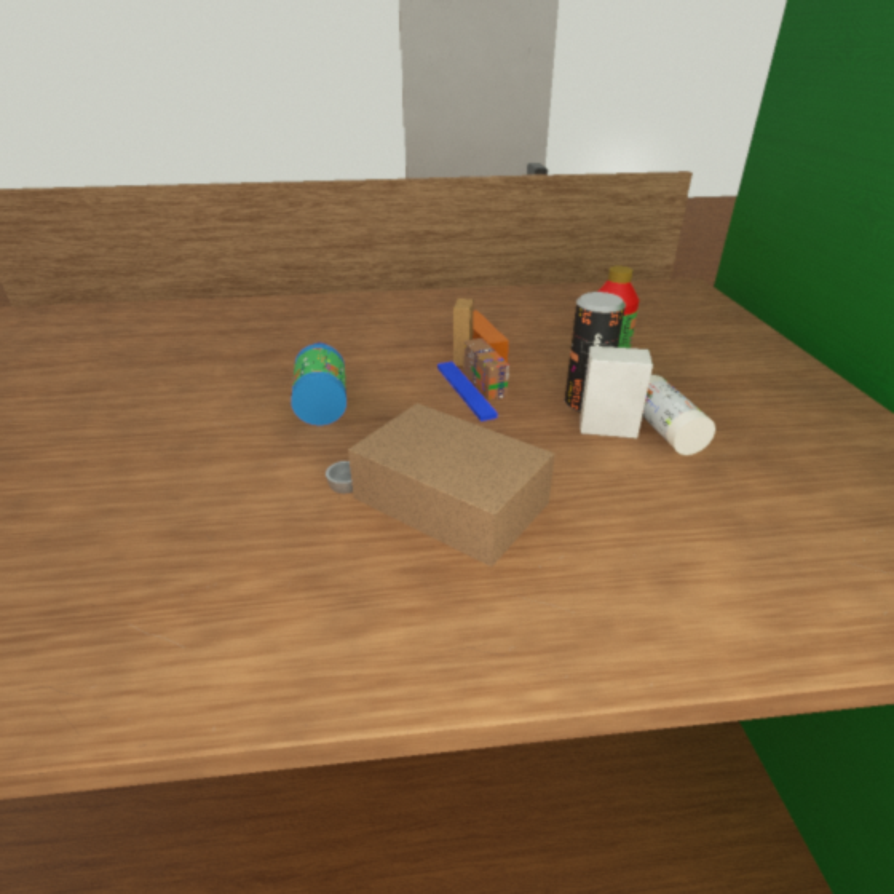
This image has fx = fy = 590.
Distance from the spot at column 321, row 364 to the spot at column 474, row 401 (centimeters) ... 18.8
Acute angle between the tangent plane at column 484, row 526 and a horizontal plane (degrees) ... 90
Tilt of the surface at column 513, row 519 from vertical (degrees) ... 0
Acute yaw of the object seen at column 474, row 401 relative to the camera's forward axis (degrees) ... 21
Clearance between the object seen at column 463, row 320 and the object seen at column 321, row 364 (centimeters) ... 15.0
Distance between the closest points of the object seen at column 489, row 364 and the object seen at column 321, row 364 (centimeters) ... 15.9
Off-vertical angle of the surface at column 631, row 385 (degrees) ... 0
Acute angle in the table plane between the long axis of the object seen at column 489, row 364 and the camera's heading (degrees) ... 19
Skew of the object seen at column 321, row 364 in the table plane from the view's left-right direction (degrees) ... 80
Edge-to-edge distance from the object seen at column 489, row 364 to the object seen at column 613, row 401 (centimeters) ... 9.6
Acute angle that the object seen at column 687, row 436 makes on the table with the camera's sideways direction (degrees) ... 77
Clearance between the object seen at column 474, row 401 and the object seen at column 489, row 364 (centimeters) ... 0.7
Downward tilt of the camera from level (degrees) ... 34
